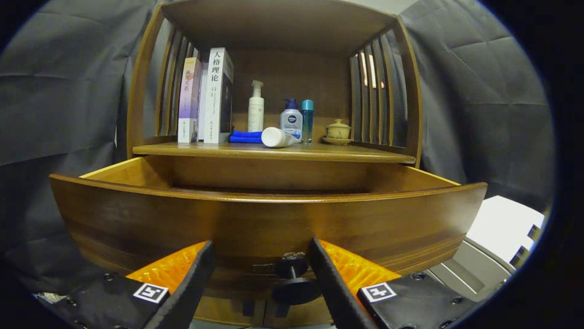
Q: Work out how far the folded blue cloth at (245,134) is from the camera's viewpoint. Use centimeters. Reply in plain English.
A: About 47.4 cm.
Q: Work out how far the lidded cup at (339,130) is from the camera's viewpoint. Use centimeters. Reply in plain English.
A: About 55.1 cm.
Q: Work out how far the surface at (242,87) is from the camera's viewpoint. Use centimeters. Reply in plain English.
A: About 60.2 cm.
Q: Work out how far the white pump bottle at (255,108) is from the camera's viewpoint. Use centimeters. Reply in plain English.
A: About 51.9 cm.
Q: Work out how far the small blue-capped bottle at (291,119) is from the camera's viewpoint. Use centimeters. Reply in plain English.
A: About 52.6 cm.
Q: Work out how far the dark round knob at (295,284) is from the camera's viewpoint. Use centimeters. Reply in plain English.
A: About 11.0 cm.
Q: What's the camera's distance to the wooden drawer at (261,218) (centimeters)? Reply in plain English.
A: Approximately 13.9 cm.
